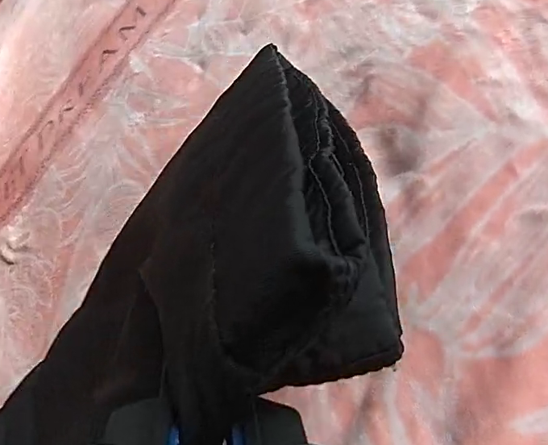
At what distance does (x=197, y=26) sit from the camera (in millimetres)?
401

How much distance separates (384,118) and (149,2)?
13.84 inches

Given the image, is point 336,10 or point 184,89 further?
point 184,89

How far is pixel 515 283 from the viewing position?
177mm

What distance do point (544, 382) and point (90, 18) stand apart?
0.642 m

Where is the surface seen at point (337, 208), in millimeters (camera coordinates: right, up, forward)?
(13, 3, 101)

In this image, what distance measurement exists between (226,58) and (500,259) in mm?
254

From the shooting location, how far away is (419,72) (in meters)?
0.248

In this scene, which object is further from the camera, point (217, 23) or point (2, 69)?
point (2, 69)

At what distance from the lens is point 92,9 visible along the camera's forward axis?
60.4 centimetres

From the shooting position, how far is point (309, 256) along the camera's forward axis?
83 millimetres

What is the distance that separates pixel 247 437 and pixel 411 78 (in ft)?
0.709

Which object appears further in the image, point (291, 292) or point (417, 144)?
point (417, 144)

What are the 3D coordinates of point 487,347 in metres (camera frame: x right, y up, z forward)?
(0.083, -0.046, 0.173)

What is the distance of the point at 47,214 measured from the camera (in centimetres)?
44.8

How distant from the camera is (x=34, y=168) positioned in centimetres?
51.3

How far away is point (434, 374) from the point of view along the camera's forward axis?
0.601 feet

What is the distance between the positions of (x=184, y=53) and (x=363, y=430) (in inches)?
12.90

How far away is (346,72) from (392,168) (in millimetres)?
74

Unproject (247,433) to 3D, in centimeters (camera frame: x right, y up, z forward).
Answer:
(-0.4, -3.9, 8.6)

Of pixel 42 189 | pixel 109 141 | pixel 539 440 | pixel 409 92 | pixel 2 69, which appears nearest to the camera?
pixel 539 440

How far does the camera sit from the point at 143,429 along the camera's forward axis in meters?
0.084

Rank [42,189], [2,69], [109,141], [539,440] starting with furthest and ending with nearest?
[2,69], [42,189], [109,141], [539,440]
